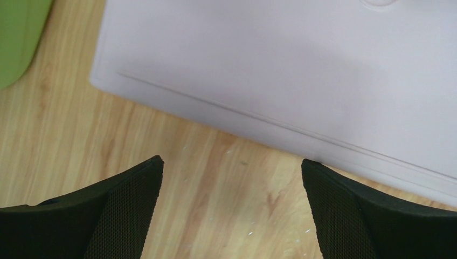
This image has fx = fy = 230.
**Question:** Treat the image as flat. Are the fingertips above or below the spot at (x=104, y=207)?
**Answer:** Above

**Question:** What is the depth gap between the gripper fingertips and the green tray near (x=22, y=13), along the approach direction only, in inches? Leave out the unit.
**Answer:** 3.8

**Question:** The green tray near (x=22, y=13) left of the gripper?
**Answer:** Yep

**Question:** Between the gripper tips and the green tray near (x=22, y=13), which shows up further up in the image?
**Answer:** The green tray near (x=22, y=13)

